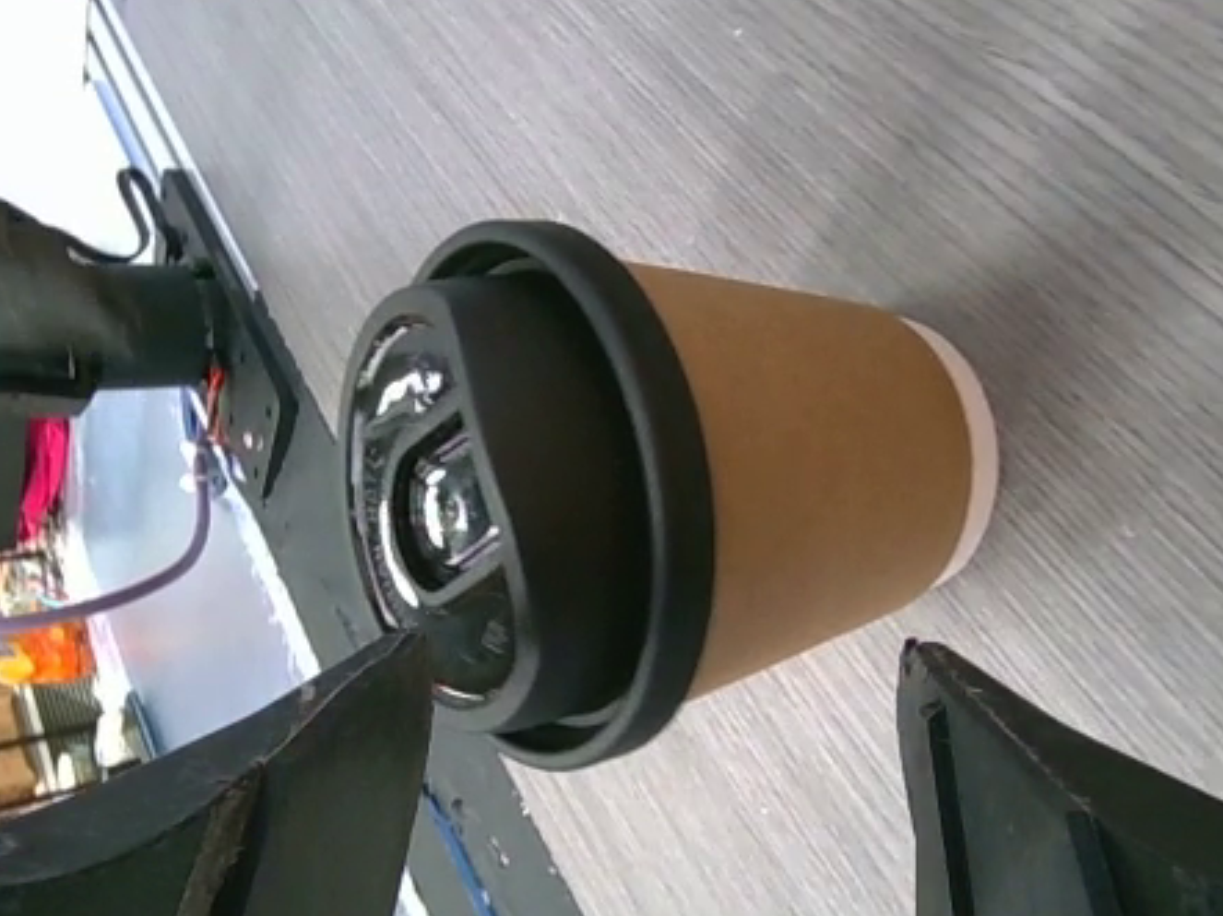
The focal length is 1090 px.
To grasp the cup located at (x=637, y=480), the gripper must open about 108 mm.
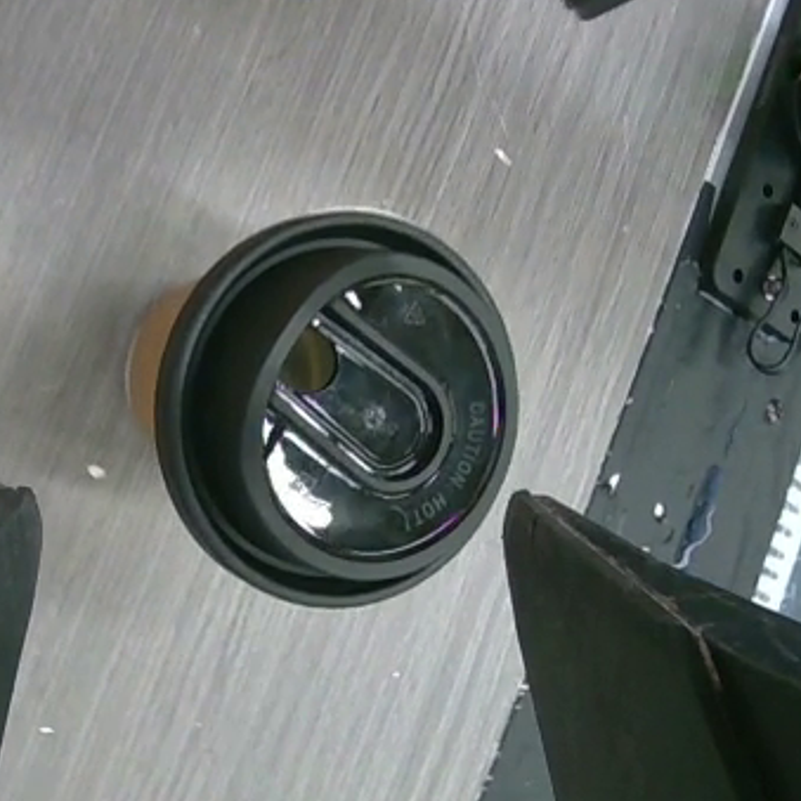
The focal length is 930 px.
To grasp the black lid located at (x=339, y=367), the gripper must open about 80 mm.
